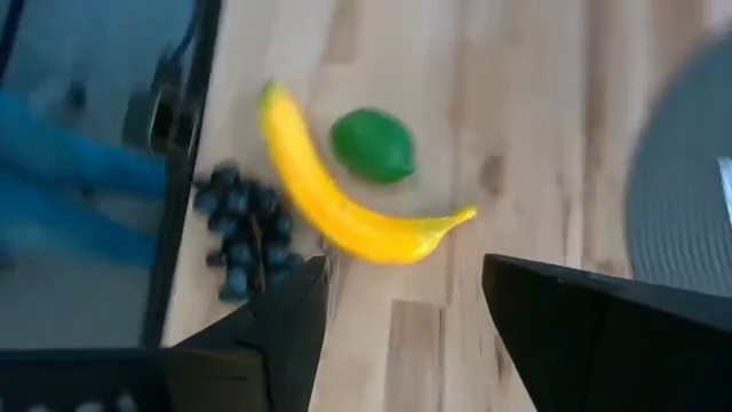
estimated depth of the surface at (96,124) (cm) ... 127.2
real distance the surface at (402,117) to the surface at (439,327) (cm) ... 16.6
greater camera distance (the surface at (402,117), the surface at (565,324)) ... surface at (402,117)
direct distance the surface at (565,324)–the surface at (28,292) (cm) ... 171.7
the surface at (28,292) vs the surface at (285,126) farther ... surface at (28,292)
